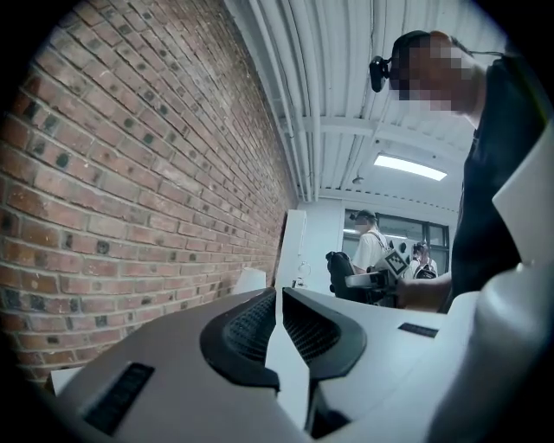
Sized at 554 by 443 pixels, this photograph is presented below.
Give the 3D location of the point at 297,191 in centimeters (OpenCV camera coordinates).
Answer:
(48.6, -70.1, 301.2)

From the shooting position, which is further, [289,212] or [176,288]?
[289,212]

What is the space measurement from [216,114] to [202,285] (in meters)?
0.904

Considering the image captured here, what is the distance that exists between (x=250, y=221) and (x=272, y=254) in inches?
32.72

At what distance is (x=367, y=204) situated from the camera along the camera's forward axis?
294.6 cm

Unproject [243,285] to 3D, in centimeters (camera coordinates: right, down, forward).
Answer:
(-19.9, 38.6, 72.9)

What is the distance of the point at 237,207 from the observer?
0.853 metres

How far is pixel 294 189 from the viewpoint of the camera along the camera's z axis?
2.723m

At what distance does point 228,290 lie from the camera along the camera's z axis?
0.827 m

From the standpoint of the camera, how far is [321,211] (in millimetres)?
3083

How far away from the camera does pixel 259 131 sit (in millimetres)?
968

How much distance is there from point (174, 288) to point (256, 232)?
0.816 meters

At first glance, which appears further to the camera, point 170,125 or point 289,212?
point 289,212

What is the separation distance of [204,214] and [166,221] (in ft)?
0.654

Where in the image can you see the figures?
[374, 252]

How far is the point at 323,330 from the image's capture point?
6.5cm

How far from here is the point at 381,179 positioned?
7.686 feet

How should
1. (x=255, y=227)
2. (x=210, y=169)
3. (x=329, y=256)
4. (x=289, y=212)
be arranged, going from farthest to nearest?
(x=289, y=212) → (x=255, y=227) → (x=210, y=169) → (x=329, y=256)
